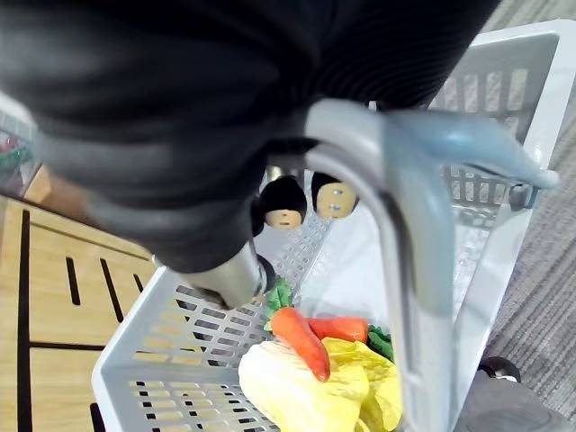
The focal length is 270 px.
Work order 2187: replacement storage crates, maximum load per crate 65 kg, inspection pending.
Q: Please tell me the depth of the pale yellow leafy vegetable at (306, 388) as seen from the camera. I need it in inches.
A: ~10.3 inches.
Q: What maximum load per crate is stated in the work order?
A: 65 kg
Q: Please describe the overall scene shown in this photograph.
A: A black and silver robotic device extends over a light grey plastic basket with perforated sides. Inside the basket are two orange-red carrots with green tops and a pale yellow leafy vegetable. A slatted wooden surface is visible on the left, and a grey textured surface is visible on the right.
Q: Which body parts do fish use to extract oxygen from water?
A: Their gills
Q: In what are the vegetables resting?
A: A light grey plastic basket
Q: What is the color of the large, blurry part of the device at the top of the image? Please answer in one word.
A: Black
